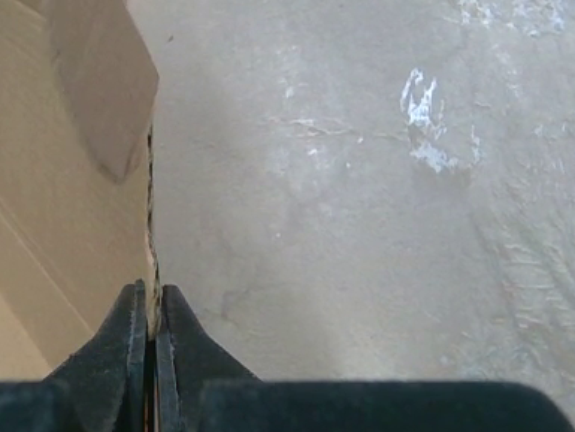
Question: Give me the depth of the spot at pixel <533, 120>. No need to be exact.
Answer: Around 27 centimeters

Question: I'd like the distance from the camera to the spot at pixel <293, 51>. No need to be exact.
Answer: Around 30 centimeters

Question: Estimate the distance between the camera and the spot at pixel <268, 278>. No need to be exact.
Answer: Around 27 centimeters

